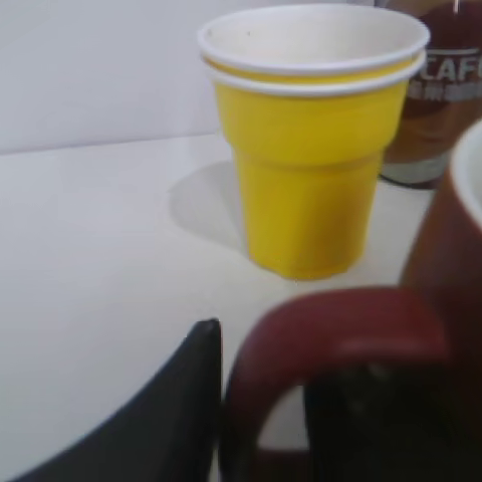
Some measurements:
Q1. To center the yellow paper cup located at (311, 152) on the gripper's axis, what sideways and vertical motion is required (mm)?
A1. 15mm right, 43mm up

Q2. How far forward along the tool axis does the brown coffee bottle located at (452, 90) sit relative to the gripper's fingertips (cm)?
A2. about 11.2cm

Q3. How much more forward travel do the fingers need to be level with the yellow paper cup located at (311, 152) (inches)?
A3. about 1.8in

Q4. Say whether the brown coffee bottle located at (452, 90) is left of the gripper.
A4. no

